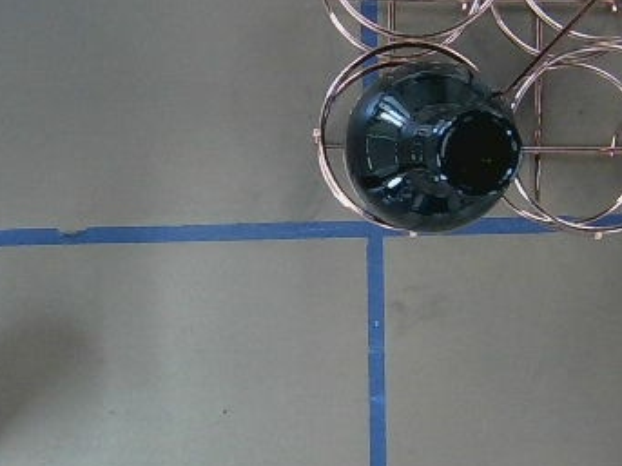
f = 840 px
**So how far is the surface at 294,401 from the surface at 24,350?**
16.7 cm

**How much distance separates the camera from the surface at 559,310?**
50.1 cm

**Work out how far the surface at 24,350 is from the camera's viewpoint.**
51.0 cm

